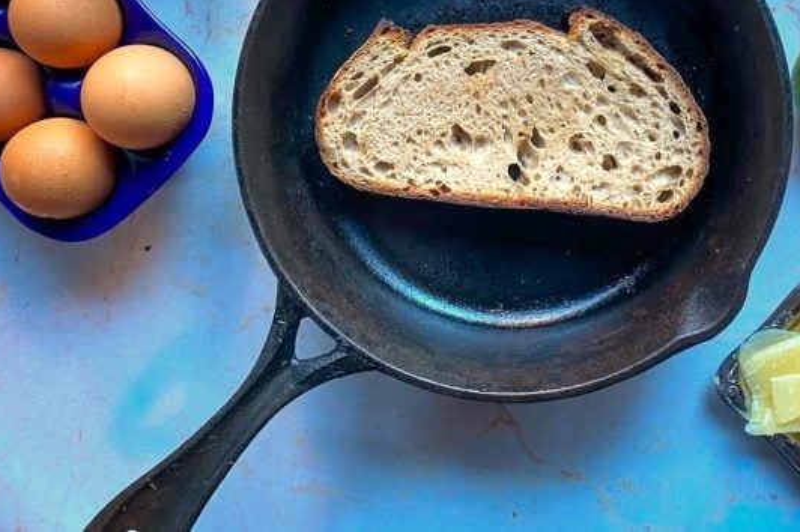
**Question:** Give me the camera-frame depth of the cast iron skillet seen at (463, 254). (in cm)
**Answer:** Its depth is about 59.9 cm.

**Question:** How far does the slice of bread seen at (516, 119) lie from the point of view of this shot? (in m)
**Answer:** The depth is 0.589 m.

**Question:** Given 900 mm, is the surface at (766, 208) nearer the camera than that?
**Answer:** yes

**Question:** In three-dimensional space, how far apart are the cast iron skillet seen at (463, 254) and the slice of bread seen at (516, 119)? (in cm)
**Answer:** That's roughly 5.9 cm.

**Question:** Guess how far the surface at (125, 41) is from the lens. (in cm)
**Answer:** Close to 57.4 cm.

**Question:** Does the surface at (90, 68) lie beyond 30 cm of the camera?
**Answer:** yes

